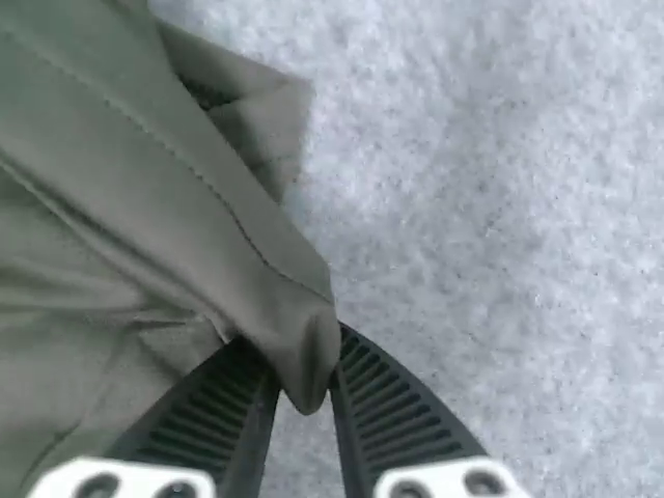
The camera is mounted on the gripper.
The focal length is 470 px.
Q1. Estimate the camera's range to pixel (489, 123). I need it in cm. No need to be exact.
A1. 15

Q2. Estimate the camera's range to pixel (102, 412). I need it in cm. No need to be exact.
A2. 12

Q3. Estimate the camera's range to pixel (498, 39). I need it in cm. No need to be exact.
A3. 15

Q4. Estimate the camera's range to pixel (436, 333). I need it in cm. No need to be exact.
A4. 16

